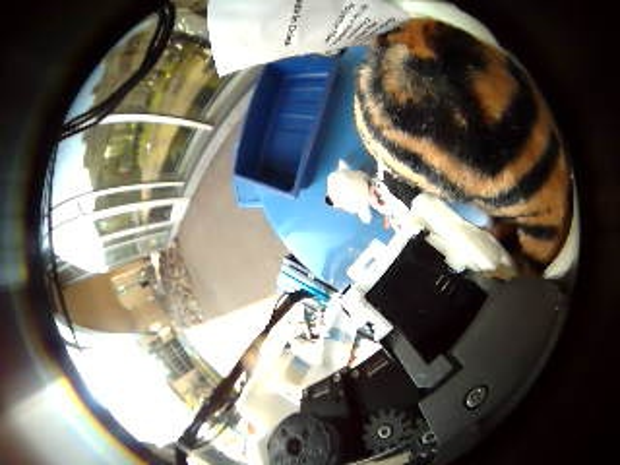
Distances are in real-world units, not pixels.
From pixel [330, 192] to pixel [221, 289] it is 9.0 feet.
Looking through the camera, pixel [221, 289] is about 7.3 feet away.
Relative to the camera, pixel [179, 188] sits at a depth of 5.9 feet.
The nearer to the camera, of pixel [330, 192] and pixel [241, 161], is pixel [330, 192].
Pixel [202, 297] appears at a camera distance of 9.4 feet.
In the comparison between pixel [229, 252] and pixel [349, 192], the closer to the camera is pixel [349, 192].
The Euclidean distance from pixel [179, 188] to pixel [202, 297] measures 8.5 feet.
